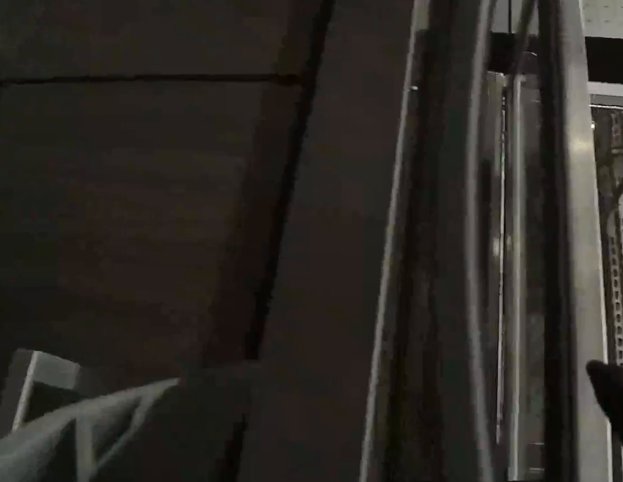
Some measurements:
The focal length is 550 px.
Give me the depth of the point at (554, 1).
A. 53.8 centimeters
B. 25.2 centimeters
B
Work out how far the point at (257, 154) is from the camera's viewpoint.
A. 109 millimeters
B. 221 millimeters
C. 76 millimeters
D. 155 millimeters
B
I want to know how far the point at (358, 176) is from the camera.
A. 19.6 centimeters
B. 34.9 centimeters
A
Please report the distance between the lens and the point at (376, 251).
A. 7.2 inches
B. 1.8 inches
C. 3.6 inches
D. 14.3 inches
A
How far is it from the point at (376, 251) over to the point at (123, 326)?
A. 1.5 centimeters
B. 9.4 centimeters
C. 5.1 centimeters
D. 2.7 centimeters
B
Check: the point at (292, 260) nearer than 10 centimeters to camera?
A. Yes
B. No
B
